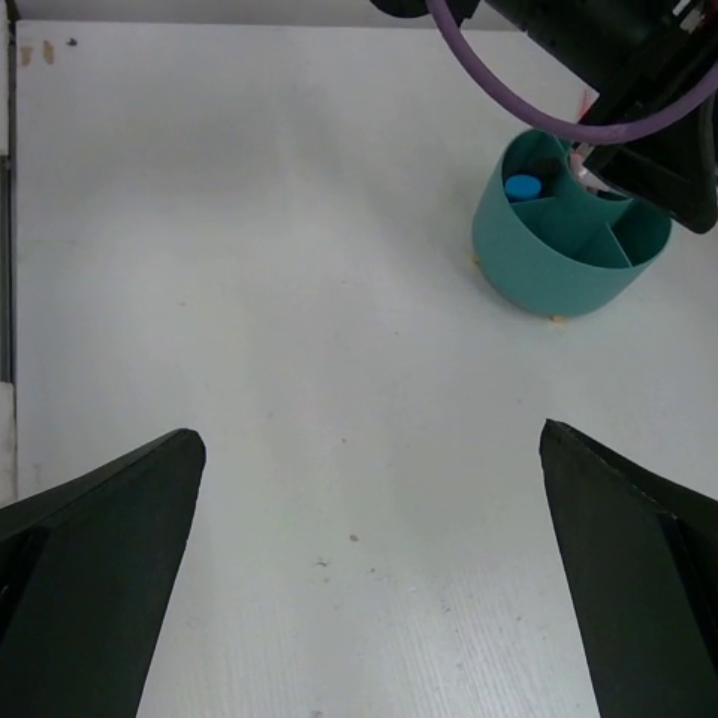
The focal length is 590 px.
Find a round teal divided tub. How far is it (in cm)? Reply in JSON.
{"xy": [563, 265], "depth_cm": 43.7}
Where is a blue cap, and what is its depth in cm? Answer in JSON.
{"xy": [524, 187], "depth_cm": 42.9}
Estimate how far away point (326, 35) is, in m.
0.63
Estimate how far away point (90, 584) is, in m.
0.09
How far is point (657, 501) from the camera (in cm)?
9.2
